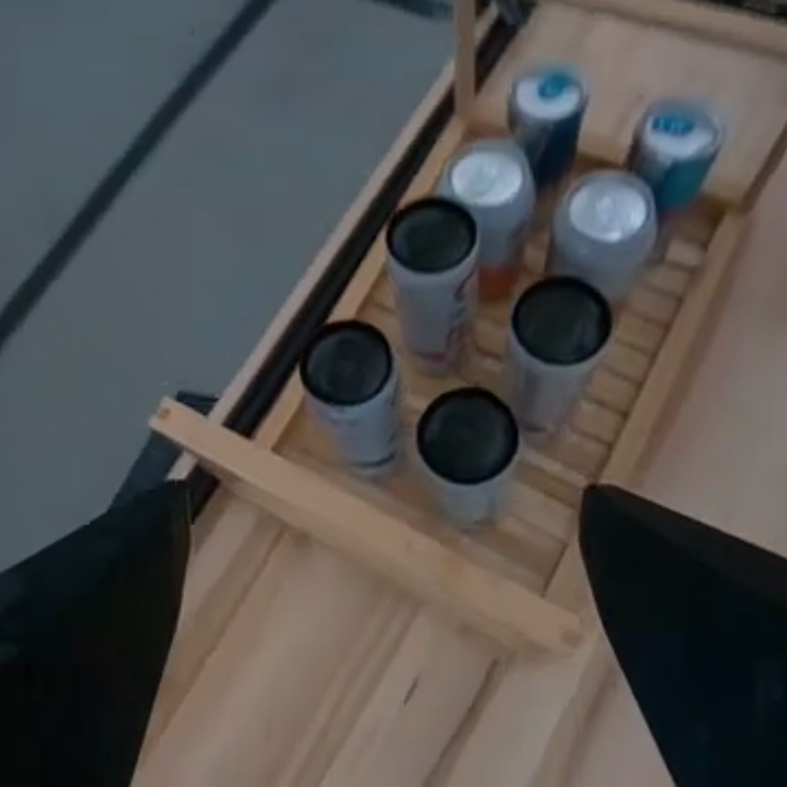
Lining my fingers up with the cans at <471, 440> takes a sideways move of six centimetres to the right.
